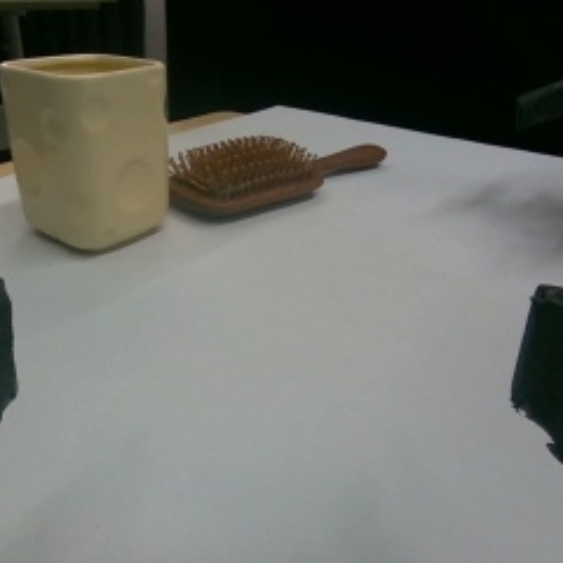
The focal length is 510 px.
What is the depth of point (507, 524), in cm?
17.1
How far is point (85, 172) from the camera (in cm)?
30.0
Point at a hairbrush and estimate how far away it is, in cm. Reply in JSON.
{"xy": [238, 174], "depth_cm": 38.9}
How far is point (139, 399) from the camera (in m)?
0.217
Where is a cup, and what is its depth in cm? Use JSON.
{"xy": [83, 99], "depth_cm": 27.8}
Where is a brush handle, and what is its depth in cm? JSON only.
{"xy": [360, 158], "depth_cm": 48.4}
